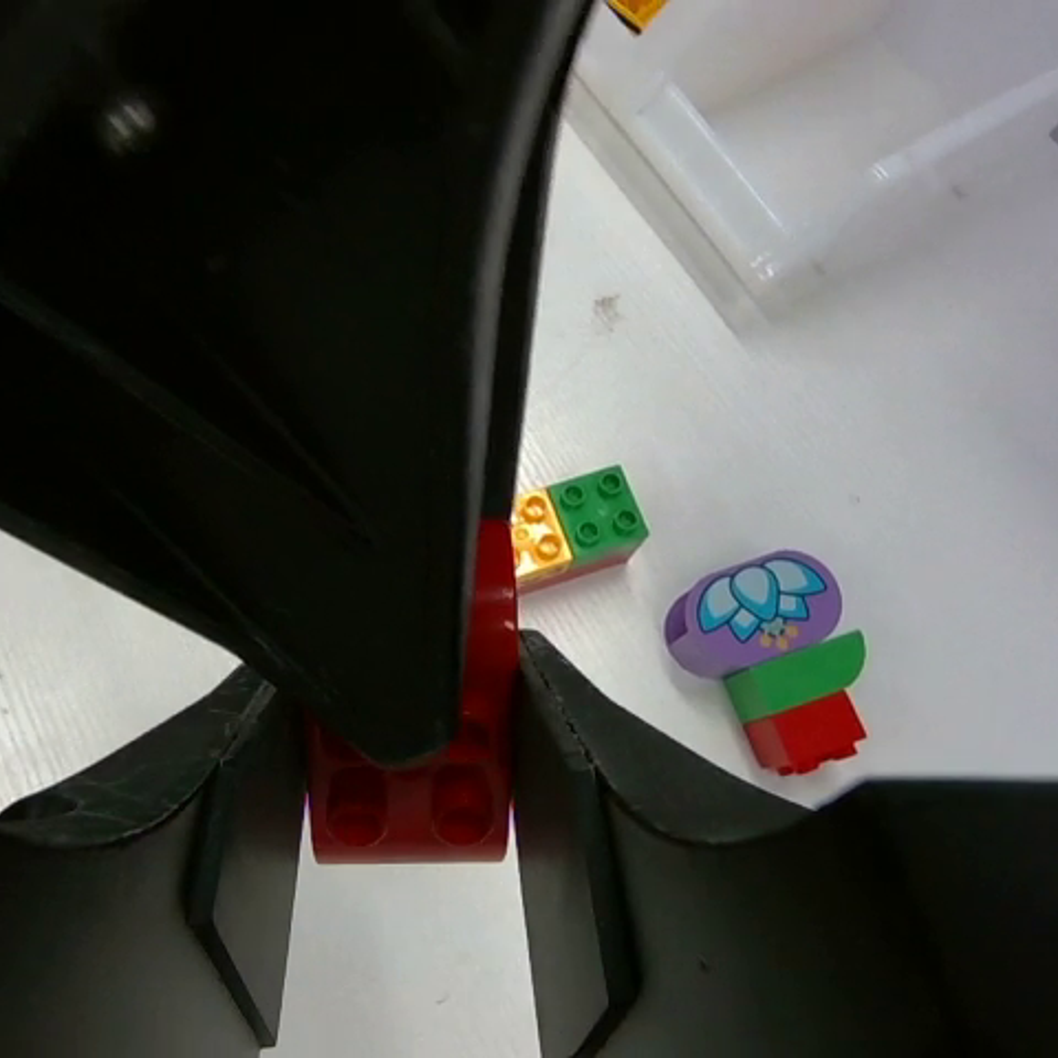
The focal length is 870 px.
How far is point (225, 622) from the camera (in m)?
0.102
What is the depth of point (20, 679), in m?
0.357
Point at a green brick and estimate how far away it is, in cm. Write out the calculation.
Pixel: (799, 677)
Opposite edges: (732, 702), (866, 652)
Span in pixels = √((866 - 732)² + (702 - 652)²) = 143 px
Actual span ≈ 5.3 cm
Depth = focal length × actual span / span in pixels = 870 × 5.3 / 143 = 32.2 cm
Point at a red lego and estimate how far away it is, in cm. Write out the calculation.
Pixel: (818, 732)
Opposite edges: (756, 755), (858, 720)
Span in pixels = √((858 - 756)² + (755 - 720)²) = 108 px
Actual span ≈ 4.0 cm
Depth = focal length × actual span / span in pixels = 870 × 4.0 / 108 = 32.2 cm
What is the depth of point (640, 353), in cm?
40.3
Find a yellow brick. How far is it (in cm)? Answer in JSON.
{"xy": [538, 541], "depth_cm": 33.3}
